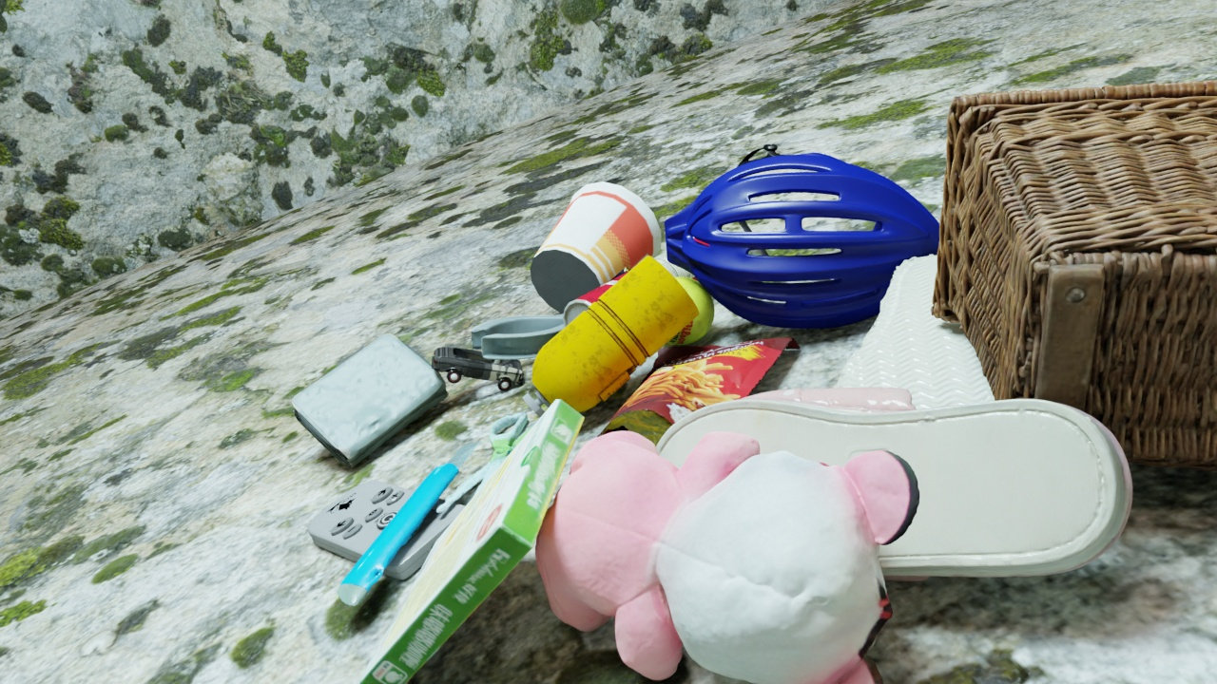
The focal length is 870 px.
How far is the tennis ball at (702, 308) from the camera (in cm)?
83.2
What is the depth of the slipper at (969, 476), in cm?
48.9
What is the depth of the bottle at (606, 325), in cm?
76.2
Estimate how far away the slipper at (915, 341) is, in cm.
61.6
